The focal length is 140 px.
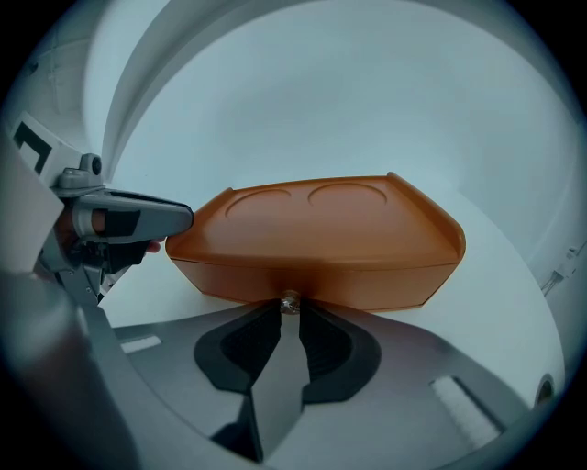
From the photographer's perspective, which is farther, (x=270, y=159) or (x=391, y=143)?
(x=270, y=159)

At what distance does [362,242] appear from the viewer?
9.8cm

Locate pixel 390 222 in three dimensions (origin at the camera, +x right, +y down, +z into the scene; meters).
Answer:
(0.084, -0.009, 0.105)

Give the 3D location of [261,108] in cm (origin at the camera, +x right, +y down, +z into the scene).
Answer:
(-9.6, -37.7, 33.1)

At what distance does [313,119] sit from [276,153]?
0.16 meters

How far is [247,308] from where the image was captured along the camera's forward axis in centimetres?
8.5

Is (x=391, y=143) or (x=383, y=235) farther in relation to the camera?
(x=391, y=143)

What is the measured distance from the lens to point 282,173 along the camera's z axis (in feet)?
1.50

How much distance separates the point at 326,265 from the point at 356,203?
71mm

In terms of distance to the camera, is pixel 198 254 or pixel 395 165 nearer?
pixel 198 254

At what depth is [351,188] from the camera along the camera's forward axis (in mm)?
142

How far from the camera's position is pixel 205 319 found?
0.06 m

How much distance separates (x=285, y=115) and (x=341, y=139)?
0.18 meters

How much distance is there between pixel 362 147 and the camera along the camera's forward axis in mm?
328

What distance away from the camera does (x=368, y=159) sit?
343 millimetres

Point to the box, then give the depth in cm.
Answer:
(321, 229), 11.1 cm

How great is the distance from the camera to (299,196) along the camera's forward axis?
0.15 metres

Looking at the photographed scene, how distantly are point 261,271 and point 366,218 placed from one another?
9.7 cm

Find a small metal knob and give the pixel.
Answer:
[290, 302]
